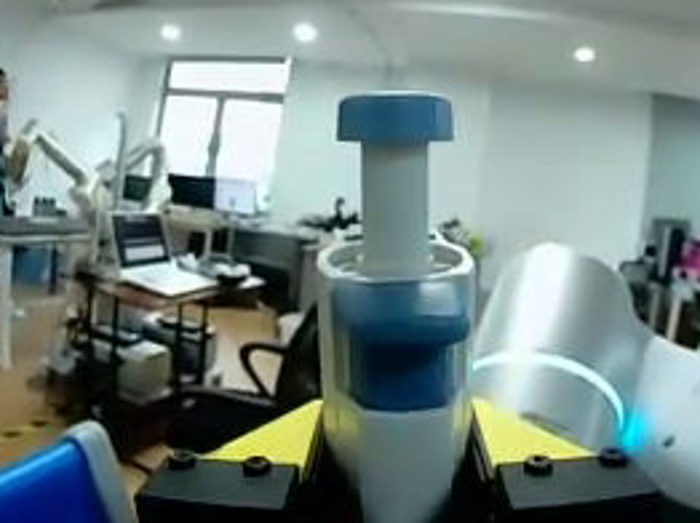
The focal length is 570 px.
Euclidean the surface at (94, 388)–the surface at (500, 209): 12.9 ft
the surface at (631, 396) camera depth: 0.9 ft
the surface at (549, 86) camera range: 16.2 ft
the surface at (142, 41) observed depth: 17.6 ft
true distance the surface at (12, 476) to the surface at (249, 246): 17.8 ft
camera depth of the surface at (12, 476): 0.7 ft
